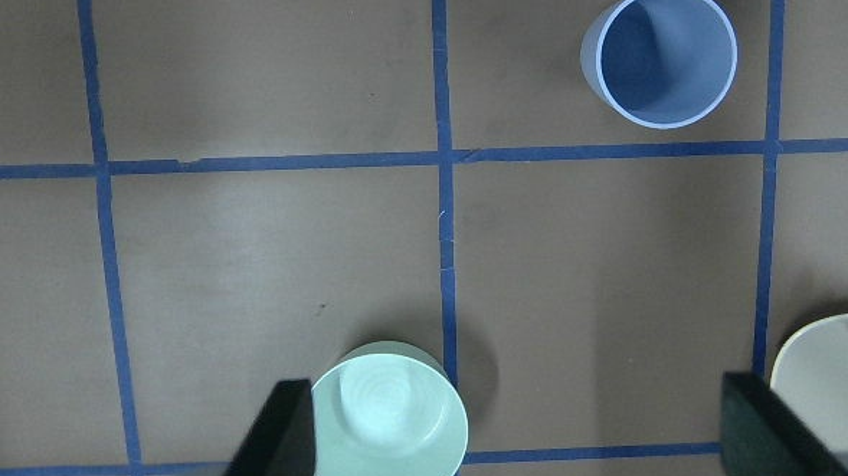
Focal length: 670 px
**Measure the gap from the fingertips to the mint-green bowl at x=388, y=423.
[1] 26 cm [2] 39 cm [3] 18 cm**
2

